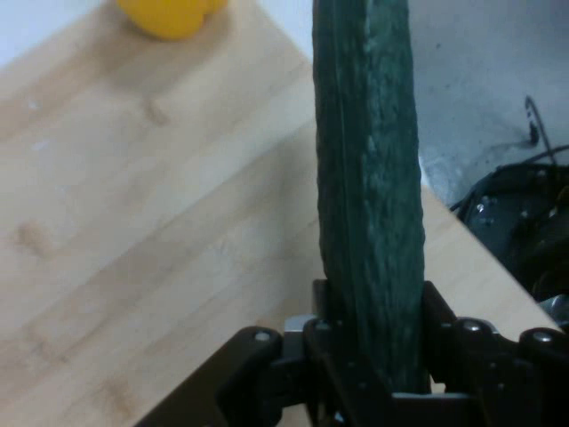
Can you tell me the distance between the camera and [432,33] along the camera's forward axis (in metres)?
1.032

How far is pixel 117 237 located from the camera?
10.93 inches

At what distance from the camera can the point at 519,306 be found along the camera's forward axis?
0.903ft

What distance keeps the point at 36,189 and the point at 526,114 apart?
3.019 ft

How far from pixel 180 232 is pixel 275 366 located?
0.161 meters

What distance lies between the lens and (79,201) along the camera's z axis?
28.2cm

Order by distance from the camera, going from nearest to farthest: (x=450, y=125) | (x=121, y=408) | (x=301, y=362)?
1. (x=301, y=362)
2. (x=121, y=408)
3. (x=450, y=125)

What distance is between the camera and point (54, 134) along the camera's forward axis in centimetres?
28.9

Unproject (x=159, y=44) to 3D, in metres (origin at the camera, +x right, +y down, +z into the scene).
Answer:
(-0.070, -0.094, 0.302)

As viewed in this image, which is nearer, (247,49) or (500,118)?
(247,49)

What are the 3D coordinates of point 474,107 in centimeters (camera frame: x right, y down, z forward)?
(34.5, -19.3, 98.7)

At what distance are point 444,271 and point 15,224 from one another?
0.721 feet

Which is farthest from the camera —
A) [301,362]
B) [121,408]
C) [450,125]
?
[450,125]

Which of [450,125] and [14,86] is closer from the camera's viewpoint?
[14,86]

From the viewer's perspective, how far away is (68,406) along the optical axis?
0.819 feet

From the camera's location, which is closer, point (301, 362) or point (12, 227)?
point (301, 362)

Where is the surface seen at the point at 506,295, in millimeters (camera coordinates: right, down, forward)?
(113, 42, 277)

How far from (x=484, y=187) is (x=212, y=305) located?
61.7 centimetres

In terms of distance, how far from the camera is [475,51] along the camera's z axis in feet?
3.343

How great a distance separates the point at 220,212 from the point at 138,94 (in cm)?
8.1

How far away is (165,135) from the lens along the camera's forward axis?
29.2cm

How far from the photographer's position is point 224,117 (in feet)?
0.963

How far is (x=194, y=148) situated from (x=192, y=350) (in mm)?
106
